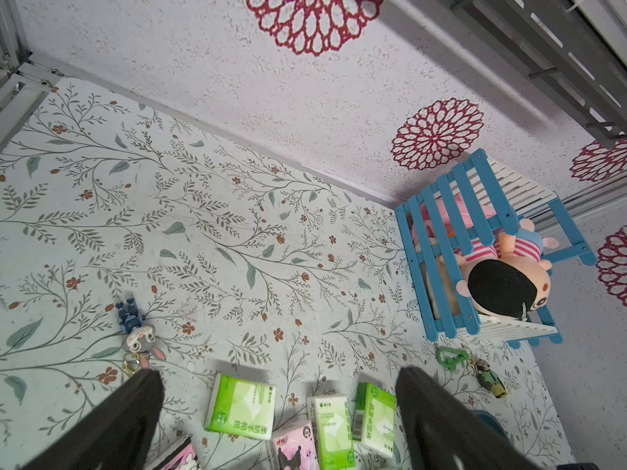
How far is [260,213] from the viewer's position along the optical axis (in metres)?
0.464

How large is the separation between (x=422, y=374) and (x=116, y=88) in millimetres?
572

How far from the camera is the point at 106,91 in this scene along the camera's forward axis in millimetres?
405

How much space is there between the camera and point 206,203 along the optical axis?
0.416 meters

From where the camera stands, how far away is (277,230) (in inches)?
18.54

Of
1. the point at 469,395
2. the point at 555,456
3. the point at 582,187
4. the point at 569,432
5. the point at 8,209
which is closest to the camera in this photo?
the point at 8,209

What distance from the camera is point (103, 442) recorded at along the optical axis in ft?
0.199

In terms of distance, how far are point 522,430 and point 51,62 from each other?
108.8 cm

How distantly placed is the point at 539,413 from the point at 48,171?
1.015 meters

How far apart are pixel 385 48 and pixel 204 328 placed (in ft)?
1.582

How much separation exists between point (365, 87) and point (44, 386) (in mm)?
581

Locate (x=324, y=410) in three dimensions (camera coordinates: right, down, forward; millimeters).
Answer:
(12, 216, 351)

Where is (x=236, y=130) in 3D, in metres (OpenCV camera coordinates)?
(-0.164, -0.205, 0.532)

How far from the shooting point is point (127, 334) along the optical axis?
0.285 metres

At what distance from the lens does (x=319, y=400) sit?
35.3cm

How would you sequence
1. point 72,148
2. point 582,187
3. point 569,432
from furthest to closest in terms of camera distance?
point 582,187
point 569,432
point 72,148

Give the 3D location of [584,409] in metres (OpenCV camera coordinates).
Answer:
(0.618, 0.374, 0.678)

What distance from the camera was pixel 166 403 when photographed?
282 millimetres

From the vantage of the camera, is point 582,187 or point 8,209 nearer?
point 8,209

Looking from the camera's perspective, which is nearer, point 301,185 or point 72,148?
point 72,148

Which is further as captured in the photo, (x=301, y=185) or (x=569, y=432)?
(x=569, y=432)

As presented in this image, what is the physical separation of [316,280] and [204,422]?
253mm

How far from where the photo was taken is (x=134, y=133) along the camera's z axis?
0.398 m
